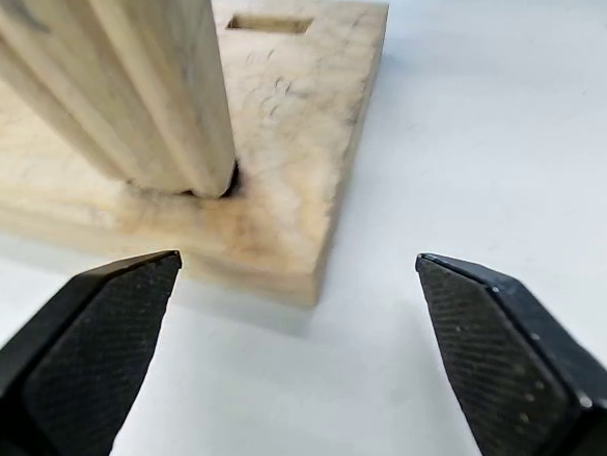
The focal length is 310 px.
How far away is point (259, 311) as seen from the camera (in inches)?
4.13

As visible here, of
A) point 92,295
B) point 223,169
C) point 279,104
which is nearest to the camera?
point 92,295

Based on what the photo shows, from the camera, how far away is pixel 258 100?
12.1 centimetres

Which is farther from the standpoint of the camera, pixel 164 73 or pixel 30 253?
pixel 30 253

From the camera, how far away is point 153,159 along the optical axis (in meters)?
0.09

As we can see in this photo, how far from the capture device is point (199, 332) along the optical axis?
0.10 m

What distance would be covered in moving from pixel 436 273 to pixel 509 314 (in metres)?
0.03

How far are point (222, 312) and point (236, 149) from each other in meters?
0.06

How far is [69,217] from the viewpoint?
0.334ft

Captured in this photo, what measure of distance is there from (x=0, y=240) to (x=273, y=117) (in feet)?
0.39

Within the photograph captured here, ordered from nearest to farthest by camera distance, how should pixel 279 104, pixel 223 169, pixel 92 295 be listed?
pixel 92 295 → pixel 223 169 → pixel 279 104

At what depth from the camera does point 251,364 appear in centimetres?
9.6

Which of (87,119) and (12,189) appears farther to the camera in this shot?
(12,189)

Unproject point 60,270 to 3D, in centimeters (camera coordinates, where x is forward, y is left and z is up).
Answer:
(11.7, 9.0, -1.6)

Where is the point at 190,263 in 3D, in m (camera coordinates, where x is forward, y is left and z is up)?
(0.101, 0.037, -0.012)

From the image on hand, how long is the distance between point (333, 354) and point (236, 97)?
0.10m

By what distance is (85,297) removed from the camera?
0.197 feet

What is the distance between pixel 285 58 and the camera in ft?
0.44

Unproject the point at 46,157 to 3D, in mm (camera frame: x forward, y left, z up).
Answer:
(114, 91, 25)

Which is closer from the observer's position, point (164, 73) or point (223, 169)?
point (164, 73)

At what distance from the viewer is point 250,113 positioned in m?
0.12

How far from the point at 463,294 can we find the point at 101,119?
9.2 centimetres

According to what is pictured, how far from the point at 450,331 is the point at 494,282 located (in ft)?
0.06
